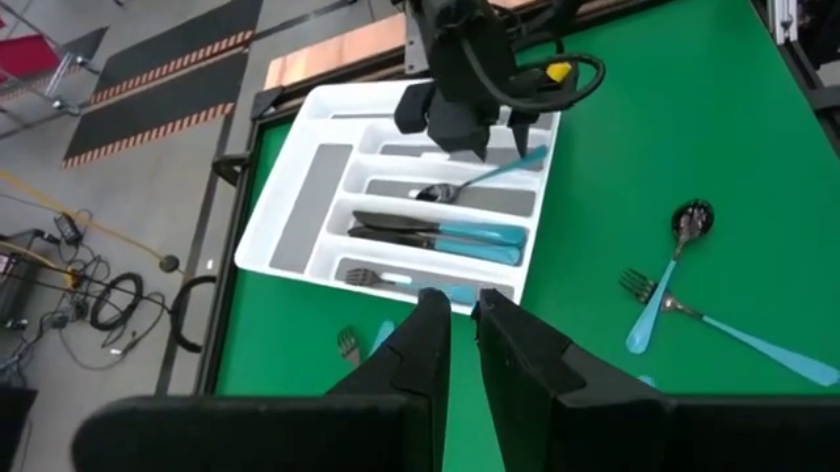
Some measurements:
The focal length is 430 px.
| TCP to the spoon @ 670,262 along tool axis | 28cm |
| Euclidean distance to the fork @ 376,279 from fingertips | 40cm |
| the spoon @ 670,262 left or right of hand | right |
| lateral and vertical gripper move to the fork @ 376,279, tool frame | 7cm left, 16cm down |
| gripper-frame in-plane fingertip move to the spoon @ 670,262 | 23cm right, 10cm down |
